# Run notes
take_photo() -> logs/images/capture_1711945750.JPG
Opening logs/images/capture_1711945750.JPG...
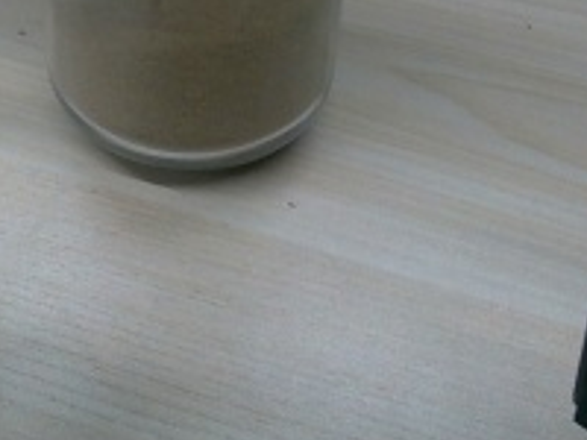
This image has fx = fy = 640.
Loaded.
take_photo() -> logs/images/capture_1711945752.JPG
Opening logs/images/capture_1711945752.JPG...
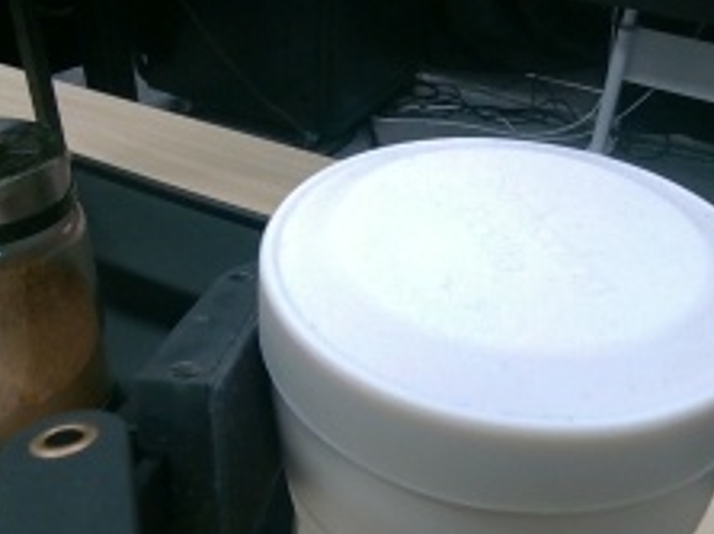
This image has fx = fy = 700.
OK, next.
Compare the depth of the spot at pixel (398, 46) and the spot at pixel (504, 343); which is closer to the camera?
spot at pixel (504, 343)

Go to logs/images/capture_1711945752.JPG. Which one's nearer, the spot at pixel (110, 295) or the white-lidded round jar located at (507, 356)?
white-lidded round jar located at (507, 356)

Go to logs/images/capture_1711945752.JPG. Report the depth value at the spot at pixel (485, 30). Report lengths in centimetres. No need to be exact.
236

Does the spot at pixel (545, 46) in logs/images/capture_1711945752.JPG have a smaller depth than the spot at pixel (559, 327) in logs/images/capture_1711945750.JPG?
No

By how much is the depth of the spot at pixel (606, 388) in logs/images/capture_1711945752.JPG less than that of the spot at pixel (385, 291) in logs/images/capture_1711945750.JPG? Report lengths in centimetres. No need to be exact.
5

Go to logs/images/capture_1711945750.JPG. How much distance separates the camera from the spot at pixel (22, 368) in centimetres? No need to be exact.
10

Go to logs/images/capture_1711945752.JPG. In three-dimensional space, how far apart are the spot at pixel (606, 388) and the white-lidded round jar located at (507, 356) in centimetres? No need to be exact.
1

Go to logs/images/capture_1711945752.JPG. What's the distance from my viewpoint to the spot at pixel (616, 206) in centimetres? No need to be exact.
8

